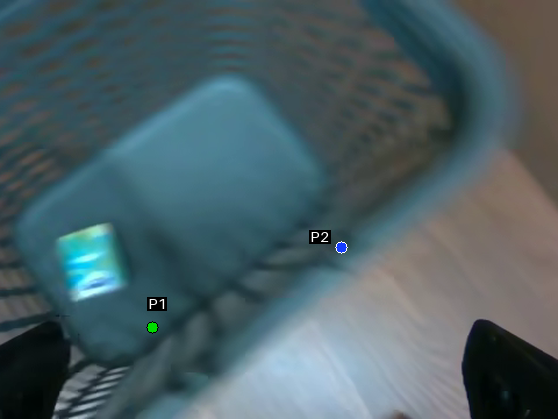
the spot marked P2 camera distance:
0.228 m.
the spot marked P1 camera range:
0.425 m.
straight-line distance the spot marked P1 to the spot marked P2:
0.291 m.
